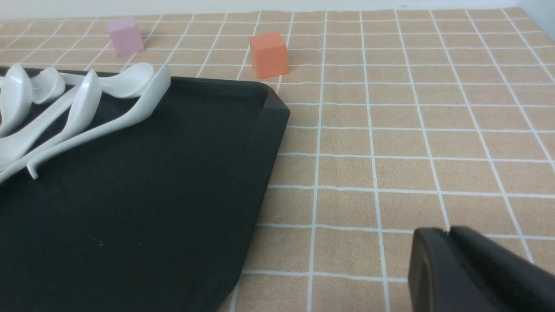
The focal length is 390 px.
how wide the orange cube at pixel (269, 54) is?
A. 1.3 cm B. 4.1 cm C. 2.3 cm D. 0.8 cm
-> B. 4.1 cm
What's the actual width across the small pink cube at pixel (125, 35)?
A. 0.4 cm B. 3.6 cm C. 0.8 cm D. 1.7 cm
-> B. 3.6 cm
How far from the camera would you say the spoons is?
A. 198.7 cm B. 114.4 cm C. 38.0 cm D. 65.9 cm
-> C. 38.0 cm
